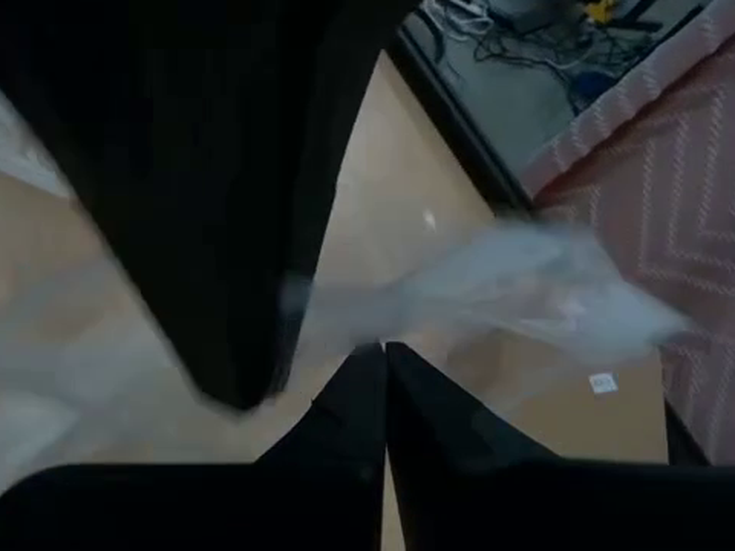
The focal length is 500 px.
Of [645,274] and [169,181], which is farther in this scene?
[645,274]

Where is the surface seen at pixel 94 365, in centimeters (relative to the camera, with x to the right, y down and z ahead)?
(-11.6, 3.8, 20.3)

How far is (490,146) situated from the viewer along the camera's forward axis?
1.239ft

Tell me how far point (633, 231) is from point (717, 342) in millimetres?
222

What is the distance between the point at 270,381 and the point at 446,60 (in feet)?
6.366

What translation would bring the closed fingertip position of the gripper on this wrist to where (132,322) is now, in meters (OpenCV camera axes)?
(-0.109, 0.002, 0.108)

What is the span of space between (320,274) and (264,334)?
0.207 meters

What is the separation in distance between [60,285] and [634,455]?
28.1 cm

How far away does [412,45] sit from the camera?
1.300 feet

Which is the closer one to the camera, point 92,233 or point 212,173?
point 212,173

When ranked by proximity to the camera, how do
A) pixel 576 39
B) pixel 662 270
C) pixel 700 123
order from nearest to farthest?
pixel 700 123 → pixel 662 270 → pixel 576 39

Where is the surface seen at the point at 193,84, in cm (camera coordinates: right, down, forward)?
(-1.9, -2.0, 5.2)

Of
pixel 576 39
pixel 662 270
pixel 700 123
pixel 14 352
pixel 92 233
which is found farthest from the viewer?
pixel 576 39

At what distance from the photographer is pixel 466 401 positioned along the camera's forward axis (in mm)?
76

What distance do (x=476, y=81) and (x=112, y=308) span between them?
1.864m

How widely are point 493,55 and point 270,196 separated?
2.174 meters

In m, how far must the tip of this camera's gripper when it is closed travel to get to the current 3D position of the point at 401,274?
0.198

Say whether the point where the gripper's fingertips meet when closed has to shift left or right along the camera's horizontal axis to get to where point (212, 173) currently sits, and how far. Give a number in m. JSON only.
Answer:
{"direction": "left", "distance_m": 0.020}

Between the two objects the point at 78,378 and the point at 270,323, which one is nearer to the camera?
the point at 270,323

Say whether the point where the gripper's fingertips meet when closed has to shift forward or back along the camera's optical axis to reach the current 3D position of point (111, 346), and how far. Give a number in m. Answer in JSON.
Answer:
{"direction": "forward", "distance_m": 0.099}

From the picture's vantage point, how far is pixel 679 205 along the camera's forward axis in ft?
2.728

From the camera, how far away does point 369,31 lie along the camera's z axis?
0.219 feet

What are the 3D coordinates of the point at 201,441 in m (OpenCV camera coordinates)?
(-0.072, 0.072, 0.209)

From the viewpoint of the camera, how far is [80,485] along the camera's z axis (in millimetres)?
34

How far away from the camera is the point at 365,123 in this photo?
1.166 feet

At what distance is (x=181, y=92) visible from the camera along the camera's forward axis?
0.052m

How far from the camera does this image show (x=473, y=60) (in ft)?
6.267
